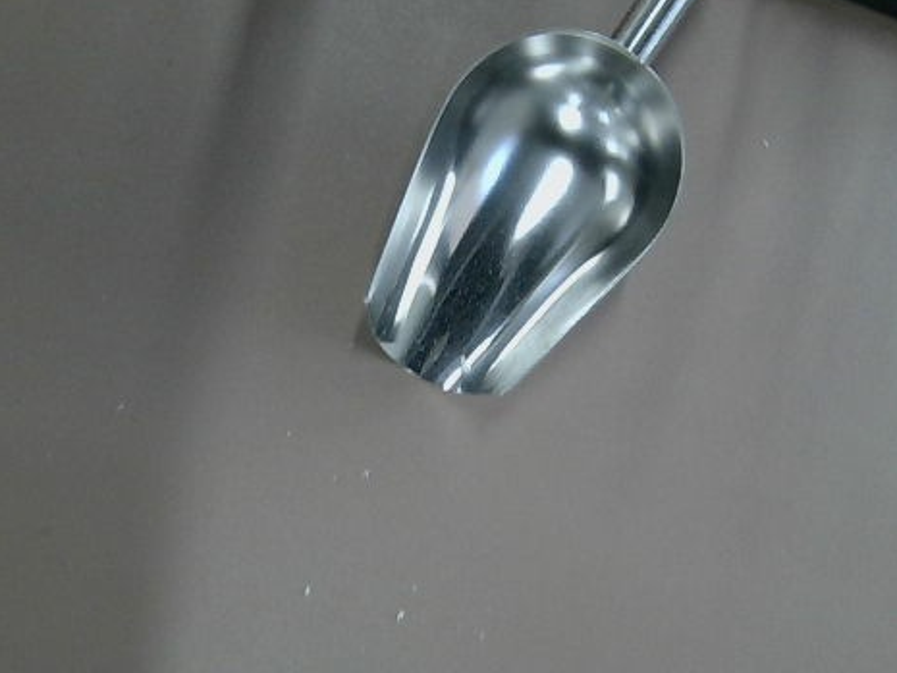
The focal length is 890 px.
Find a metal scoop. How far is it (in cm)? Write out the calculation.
Position in the image: (544, 180)
Endpoints: (442, 386), (630, 10)
Apparent size = √((630 − 442)² + (386 − 10)²) = 420 px
Real size ≈ 17.8 cm
Distance from the camera = focal length × real size ÷ apparent size = 890 × 17.8 ÷ 420 = 37.7 cm
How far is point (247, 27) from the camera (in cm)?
35.5
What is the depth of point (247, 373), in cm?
36.2
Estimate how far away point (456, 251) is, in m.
0.353
